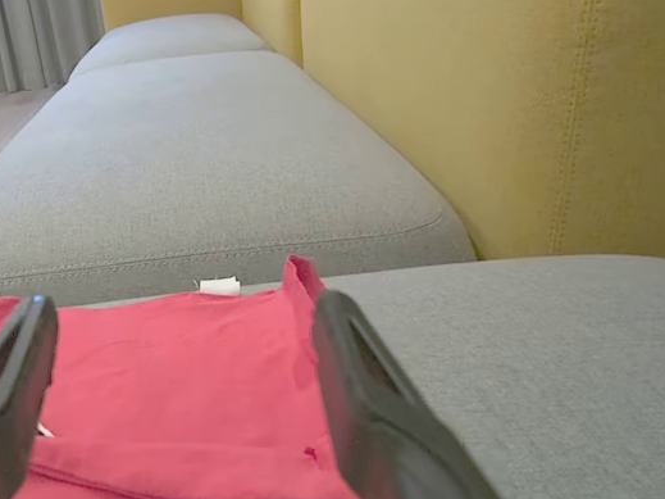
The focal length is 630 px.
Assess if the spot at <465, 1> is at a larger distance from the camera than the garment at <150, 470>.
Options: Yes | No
Yes

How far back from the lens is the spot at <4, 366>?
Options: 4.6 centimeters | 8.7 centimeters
8.7 centimeters

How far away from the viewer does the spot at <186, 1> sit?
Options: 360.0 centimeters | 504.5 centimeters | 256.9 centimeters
256.9 centimeters

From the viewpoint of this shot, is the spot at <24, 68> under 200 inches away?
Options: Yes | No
Yes

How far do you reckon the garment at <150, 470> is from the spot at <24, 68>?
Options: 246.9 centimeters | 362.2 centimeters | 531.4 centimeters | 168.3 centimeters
362.2 centimeters

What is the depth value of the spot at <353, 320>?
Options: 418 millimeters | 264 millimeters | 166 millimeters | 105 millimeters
105 millimeters

